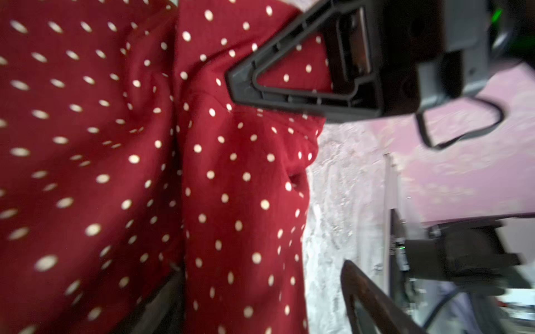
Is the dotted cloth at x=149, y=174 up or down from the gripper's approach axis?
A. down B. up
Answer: B
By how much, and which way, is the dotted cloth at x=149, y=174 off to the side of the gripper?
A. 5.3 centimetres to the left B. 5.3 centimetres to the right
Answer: A
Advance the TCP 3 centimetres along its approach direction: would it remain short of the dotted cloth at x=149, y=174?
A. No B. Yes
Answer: A
